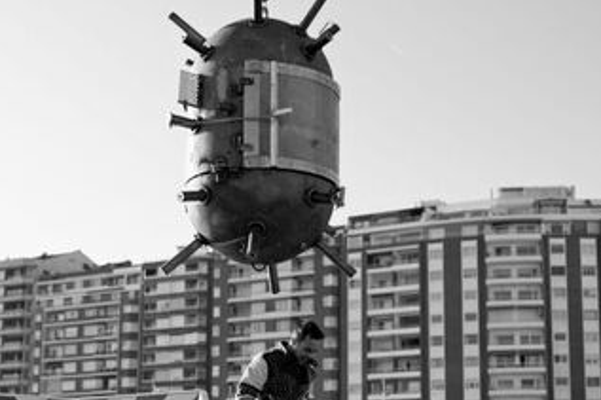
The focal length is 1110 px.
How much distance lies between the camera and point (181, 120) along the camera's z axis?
259 inches

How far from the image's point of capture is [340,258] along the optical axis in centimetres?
747

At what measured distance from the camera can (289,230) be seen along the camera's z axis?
6586 millimetres

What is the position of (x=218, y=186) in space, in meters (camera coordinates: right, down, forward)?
(-0.47, -0.08, 6.50)

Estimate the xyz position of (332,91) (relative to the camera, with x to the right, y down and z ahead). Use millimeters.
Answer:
(202, -669, 6927)

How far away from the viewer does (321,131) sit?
22.1ft

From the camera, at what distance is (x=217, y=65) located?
264 inches

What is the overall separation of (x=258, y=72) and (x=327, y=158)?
0.65 m

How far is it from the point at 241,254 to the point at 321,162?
29.6 inches

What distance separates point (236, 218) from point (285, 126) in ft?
2.03

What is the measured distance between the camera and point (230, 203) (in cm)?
650

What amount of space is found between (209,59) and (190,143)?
52 cm

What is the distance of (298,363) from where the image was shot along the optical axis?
7277 mm

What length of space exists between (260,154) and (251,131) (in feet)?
0.51

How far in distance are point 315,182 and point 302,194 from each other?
138 millimetres

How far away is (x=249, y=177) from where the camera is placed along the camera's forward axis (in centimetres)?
646

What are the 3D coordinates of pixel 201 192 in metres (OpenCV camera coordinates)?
(-0.58, -0.04, 6.54)

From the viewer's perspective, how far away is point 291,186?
6507mm
